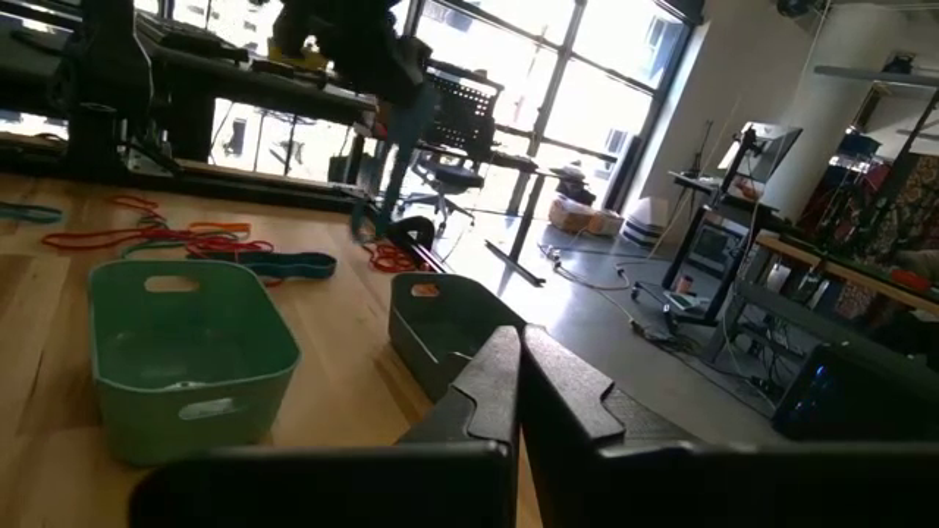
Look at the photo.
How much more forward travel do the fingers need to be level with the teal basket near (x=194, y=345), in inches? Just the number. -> 9
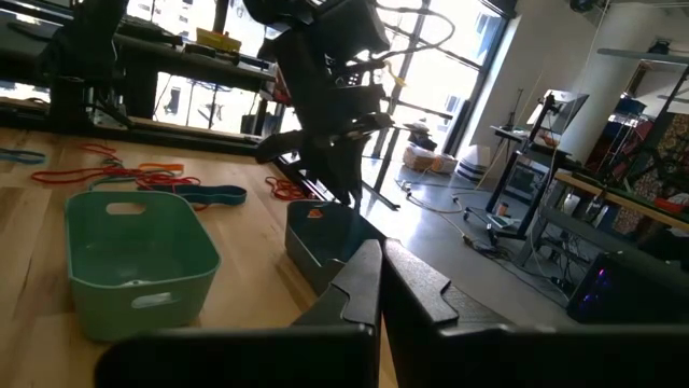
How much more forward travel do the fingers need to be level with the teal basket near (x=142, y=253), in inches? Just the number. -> 9
